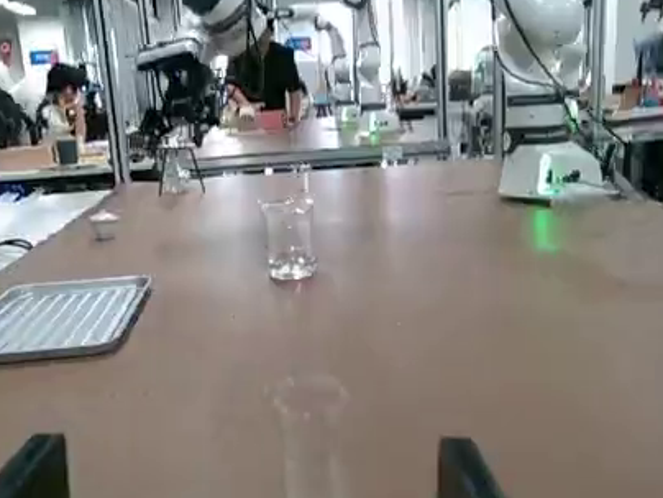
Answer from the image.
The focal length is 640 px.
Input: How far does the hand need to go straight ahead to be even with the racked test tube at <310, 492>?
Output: 9.3 inches
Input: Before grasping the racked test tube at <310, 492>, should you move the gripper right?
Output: yes
